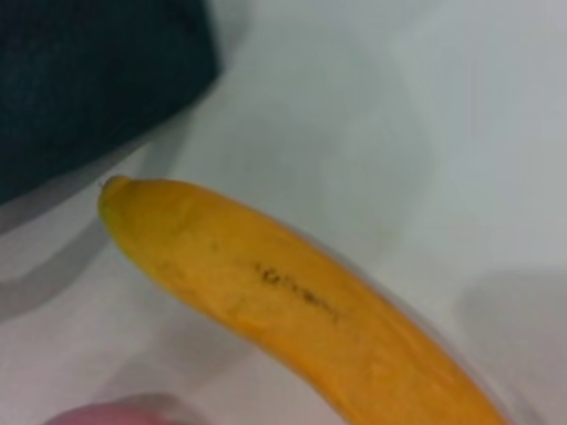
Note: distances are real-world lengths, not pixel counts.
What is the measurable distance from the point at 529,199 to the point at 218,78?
0.129 m

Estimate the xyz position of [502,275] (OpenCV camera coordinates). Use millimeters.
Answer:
(71, 20, 217)

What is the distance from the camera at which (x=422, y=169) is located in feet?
0.782

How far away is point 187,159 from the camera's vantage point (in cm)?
25.4

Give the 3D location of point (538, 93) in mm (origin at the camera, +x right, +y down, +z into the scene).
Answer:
(95, -44, 246)

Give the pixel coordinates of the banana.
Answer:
[298, 306]

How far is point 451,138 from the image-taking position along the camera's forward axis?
242 millimetres

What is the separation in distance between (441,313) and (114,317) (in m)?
0.109

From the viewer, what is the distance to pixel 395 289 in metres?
0.220

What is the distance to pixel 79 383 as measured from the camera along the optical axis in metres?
0.223

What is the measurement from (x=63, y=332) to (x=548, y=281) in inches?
6.33

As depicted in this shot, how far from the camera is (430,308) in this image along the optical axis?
0.216m

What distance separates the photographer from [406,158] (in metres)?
0.241

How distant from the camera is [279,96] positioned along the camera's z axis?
0.858 ft

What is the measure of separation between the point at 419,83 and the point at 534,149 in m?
0.050
